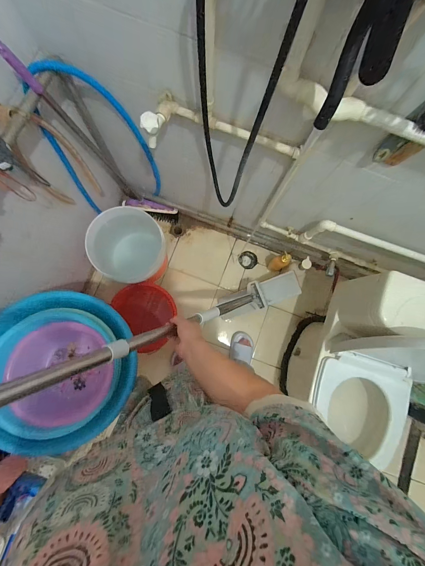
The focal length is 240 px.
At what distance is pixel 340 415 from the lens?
3.405ft

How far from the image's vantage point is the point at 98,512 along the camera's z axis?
21.3 centimetres

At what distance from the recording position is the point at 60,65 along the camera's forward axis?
0.581 meters

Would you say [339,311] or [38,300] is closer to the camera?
[38,300]

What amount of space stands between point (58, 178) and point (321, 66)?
2.689ft

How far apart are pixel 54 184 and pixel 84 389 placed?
696 millimetres

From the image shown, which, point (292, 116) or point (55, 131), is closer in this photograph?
point (292, 116)

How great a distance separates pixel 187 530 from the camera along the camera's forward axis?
181 mm

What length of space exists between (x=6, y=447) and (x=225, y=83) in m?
1.096

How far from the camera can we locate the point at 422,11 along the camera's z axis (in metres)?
0.313

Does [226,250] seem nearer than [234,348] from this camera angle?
No

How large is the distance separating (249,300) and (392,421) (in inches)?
27.27

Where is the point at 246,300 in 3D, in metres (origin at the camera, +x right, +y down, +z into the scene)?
(0.157, 0.081, 1.094)

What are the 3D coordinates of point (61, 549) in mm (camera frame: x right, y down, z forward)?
(-121, 214, 191)

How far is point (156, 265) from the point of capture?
1.016 metres

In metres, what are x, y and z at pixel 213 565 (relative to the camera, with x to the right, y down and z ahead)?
(0.000, 0.194, 0.164)

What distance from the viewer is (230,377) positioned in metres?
0.396

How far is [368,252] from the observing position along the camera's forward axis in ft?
3.968

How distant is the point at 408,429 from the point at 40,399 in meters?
1.683

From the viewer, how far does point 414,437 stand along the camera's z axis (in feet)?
4.093

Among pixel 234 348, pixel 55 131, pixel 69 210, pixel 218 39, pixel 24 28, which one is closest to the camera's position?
pixel 218 39

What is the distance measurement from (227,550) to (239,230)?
115.7 cm

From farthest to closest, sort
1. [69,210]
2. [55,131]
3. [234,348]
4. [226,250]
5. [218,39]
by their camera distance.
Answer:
[226,250], [234,348], [69,210], [55,131], [218,39]
